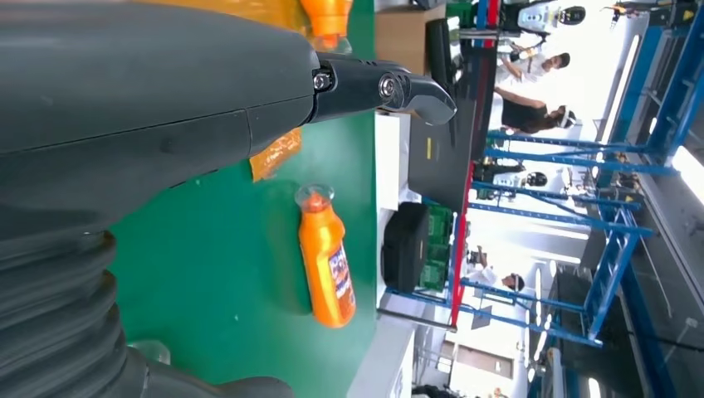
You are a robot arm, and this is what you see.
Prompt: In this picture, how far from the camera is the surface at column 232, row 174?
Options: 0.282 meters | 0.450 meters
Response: 0.450 meters

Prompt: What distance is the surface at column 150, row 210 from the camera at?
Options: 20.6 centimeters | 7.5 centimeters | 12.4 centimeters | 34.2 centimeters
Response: 34.2 centimeters

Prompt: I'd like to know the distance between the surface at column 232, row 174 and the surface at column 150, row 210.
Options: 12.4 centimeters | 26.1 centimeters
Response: 12.4 centimeters

